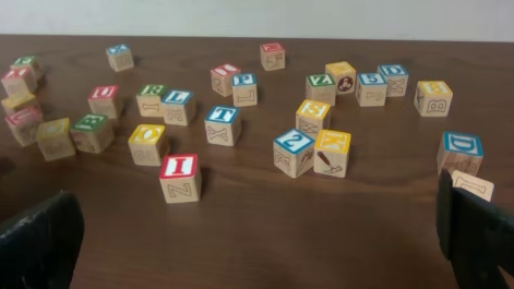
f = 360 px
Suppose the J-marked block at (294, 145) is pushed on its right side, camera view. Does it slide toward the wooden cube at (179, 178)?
yes
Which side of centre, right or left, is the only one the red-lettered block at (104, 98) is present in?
left
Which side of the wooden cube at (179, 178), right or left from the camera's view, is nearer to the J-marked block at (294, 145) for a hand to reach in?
right
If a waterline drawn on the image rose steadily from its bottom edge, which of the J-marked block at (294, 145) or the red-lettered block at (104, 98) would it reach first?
the J-marked block
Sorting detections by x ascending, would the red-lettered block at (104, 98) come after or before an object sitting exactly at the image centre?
before
